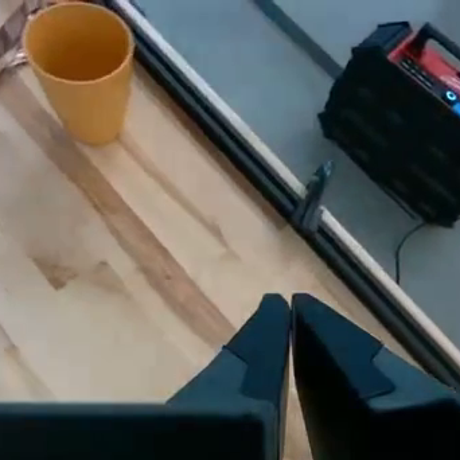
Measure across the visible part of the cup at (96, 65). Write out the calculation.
Real span ≈ 7.5 cm
Edges: (44, 91), (132, 49)
Apparent span = sqrt((132 - 44)^2 + (91 - 49)^2) = 98 px
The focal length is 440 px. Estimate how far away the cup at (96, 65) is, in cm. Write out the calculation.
Depth = focal length * real span / apparent span = 440 * 7.5 / 98 = 33.7 cm
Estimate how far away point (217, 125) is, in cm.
42.7
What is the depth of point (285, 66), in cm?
151.5
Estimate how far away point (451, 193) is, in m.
1.237
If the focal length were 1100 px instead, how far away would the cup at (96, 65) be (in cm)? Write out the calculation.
Depth = focal length * real span / apparent span = 1100 * 7.5 / 98 = 84.2 cm
